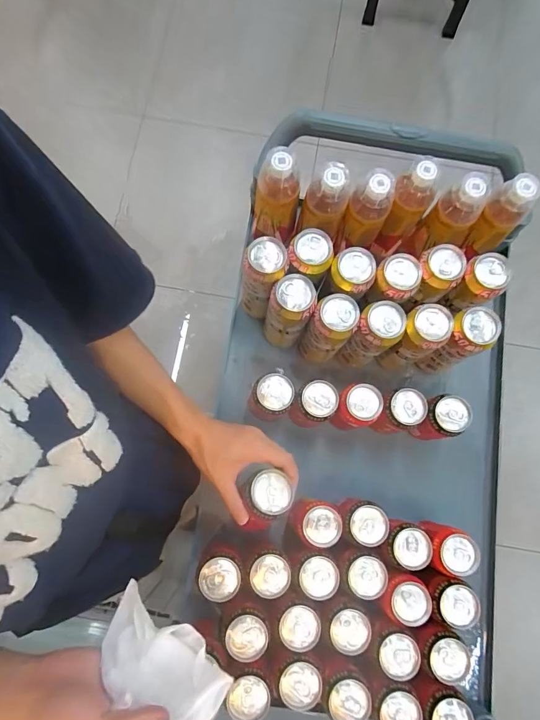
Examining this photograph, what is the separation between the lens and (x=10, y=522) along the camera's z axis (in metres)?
0.268

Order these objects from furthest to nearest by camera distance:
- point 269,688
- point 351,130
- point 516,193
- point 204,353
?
point 204,353 > point 351,130 > point 516,193 > point 269,688

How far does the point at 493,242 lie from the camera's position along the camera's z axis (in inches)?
25.30

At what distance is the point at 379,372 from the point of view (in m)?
0.688

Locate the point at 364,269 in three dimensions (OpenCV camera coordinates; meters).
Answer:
(0.133, -0.123, 0.562)

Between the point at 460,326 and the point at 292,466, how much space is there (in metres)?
0.305

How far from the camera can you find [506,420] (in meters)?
1.461

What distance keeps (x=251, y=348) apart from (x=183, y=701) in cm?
49.7

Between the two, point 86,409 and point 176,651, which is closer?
point 86,409

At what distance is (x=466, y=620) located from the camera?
1.608 feet

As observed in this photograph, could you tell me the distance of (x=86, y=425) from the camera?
1.037 feet

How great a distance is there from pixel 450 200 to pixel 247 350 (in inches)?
15.22

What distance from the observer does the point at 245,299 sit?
2.121ft

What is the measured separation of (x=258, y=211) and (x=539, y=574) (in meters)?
1.609

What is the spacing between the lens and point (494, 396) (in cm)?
63.4

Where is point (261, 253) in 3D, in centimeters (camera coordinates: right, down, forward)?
(-1.1, -14.1, 55.3)

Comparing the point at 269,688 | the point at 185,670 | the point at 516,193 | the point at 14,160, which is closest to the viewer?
the point at 14,160

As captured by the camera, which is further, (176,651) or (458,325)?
(458,325)

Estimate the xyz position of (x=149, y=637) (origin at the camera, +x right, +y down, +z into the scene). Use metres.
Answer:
(-0.123, 0.285, 0.373)

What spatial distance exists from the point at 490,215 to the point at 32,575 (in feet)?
2.350

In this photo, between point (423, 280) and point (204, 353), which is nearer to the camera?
point (423, 280)

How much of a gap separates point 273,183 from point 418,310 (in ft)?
0.891

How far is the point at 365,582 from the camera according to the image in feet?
1.644
